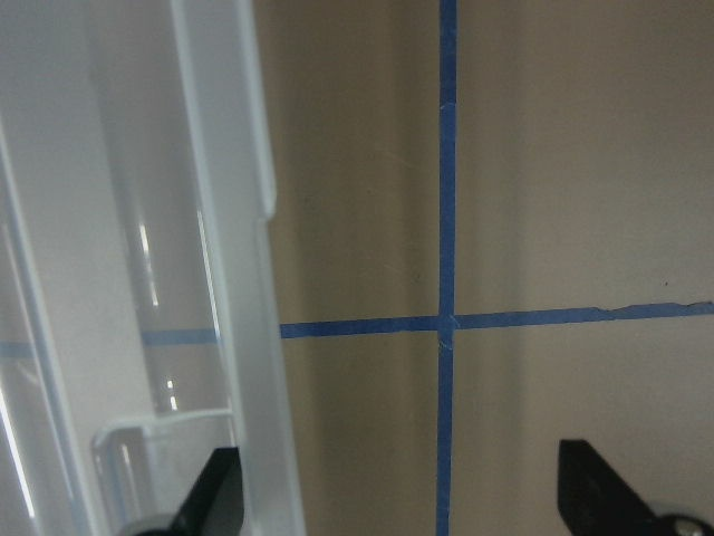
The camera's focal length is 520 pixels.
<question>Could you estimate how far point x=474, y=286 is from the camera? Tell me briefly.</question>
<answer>Approximately 33 cm.</answer>
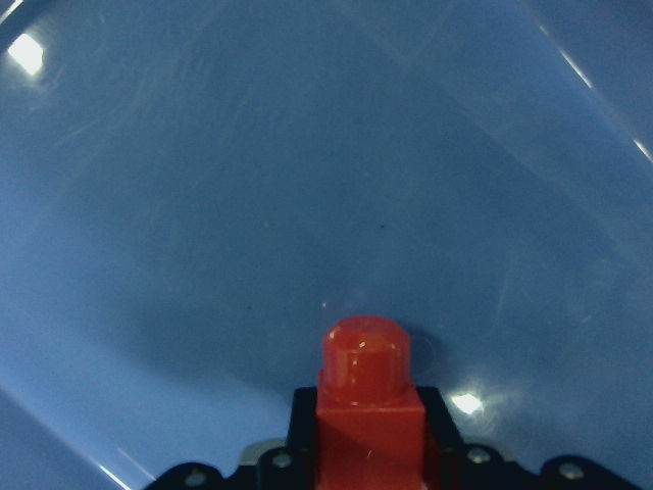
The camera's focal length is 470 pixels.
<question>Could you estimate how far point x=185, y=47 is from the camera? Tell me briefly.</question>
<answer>Approximately 15 cm.</answer>
